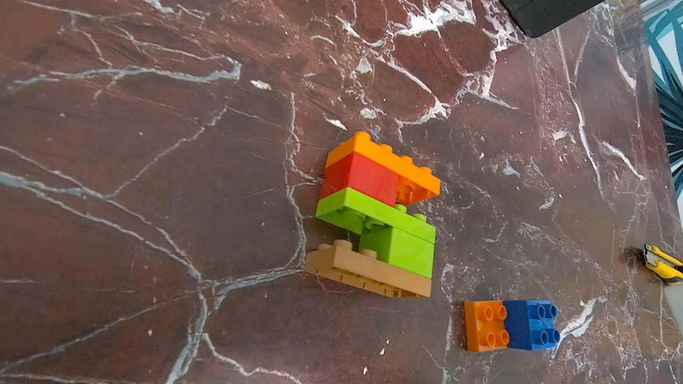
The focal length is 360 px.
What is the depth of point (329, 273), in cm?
19.4
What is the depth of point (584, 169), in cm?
40.7
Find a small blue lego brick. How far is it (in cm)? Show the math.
Location: (534, 333)
Edge pixels: (504, 325), (553, 325)
Size in the image = 553 − 504 = 49 px
Actual size ≈ 3.7 cm
Distance from the camera = focal length × actual size ÷ size in the image = 360 × 3.7 ÷ 49 = 27.2 cm
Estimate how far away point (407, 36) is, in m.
0.27
